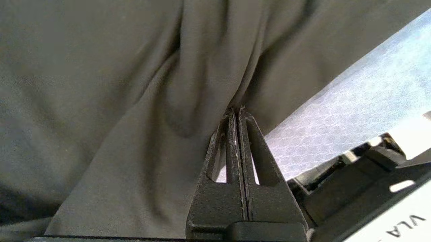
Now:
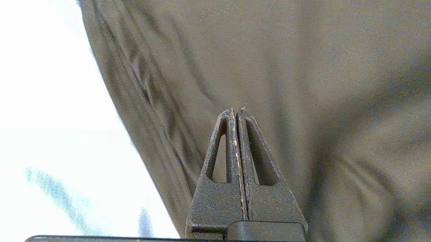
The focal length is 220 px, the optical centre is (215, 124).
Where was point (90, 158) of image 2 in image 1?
out of view
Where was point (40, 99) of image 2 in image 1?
out of view
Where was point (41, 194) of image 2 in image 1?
out of view
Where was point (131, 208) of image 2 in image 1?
out of view
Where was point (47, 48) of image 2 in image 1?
out of view
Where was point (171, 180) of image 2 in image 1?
out of view
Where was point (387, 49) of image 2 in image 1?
out of view
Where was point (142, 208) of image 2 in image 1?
out of view
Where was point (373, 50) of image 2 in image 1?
out of view
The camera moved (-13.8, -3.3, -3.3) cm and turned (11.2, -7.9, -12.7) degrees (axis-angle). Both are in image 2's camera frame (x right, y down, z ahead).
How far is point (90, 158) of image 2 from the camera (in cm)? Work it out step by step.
Match in image 1: out of view, so can't triangulate
Depth ≈ 17.1 cm
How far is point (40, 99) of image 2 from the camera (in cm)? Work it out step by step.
Match in image 1: out of view, so can't triangulate
Depth ≈ 18.1 cm
